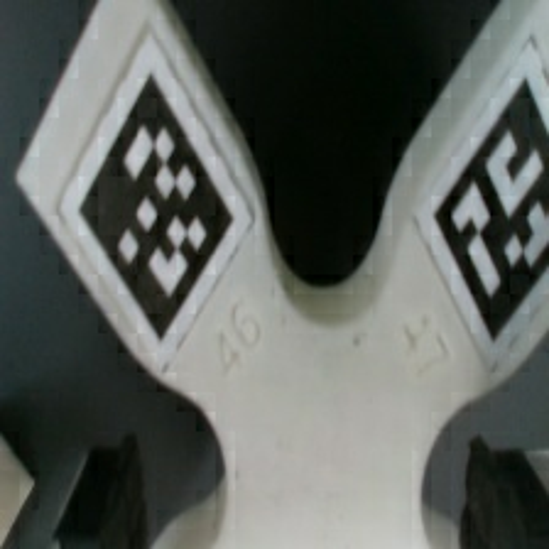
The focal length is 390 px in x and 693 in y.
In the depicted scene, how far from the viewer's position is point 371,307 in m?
0.073

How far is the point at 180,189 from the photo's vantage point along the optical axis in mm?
68

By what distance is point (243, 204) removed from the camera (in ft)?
0.227

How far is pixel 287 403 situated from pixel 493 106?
0.048 m

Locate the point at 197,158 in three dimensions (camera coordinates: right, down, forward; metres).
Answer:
(-0.014, -0.011, 0.068)

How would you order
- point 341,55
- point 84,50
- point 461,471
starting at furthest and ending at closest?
point 461,471, point 341,55, point 84,50

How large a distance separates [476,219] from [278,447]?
0.044 metres

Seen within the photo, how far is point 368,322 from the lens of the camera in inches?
2.87

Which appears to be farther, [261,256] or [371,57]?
[371,57]

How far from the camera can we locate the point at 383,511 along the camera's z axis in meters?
0.080

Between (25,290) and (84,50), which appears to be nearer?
(84,50)

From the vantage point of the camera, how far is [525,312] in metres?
0.074

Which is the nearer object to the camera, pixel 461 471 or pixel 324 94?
pixel 324 94

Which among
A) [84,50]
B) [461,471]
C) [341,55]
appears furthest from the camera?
[461,471]

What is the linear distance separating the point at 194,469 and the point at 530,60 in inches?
4.19

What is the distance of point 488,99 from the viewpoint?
0.221ft

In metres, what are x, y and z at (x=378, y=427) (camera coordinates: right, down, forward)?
(0.020, 0.018, 0.077)

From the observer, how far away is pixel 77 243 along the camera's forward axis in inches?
2.74

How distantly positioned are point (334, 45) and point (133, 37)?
0.183ft

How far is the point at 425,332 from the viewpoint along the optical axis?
0.074 m

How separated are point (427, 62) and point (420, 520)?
0.065m

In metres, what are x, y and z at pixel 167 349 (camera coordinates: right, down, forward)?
(-0.021, 0.008, 0.073)

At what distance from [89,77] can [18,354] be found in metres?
0.076
